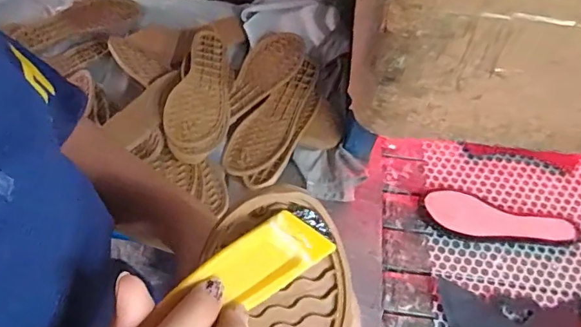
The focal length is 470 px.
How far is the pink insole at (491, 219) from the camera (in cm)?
71.4
